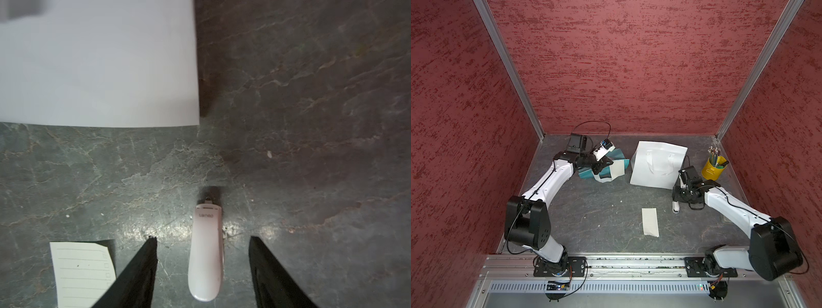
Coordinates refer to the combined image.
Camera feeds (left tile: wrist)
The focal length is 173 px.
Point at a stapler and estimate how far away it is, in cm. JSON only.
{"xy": [206, 253], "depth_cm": 12.8}
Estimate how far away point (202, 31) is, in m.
0.144
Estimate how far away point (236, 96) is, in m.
0.146
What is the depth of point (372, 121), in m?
0.135
